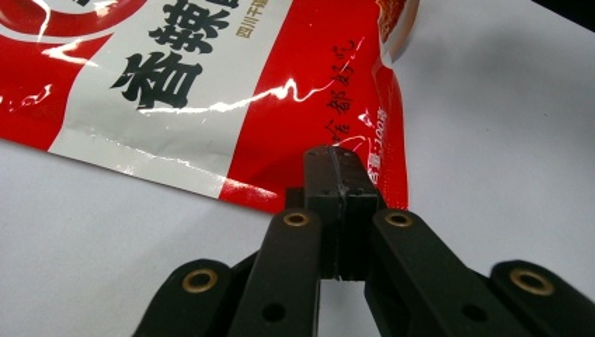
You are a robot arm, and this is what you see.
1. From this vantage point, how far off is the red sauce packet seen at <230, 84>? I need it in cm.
Looks like 11.4 centimeters.
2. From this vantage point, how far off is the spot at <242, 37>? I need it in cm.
Looks like 12.2 centimeters.
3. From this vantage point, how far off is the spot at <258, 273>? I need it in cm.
Looks like 5.6 centimeters.
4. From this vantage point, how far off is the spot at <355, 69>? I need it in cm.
Looks like 12.0 centimeters.
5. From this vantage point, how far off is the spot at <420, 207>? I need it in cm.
Looks like 11.7 centimeters.
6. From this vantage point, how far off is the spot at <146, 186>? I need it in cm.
Looks like 10.2 centimeters.
